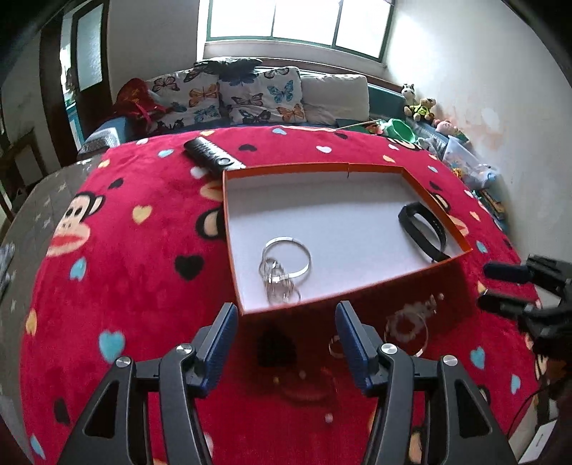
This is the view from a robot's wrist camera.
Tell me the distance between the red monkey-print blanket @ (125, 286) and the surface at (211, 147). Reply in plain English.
About 26.0 centimetres, straight-line.
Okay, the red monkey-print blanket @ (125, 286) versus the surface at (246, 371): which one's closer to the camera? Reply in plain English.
That would be the surface at (246, 371).
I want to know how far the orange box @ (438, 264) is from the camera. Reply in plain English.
Around 19.7 centimetres.
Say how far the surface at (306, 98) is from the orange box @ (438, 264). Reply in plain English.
I get 165.4 centimetres.
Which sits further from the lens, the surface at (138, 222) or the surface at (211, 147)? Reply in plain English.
The surface at (211, 147) is further away.
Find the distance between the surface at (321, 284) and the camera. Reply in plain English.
I'd say 20.6 centimetres.
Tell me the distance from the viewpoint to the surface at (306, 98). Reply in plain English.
138.0 centimetres or so.
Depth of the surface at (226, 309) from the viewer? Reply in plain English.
The depth is 10.7 centimetres.
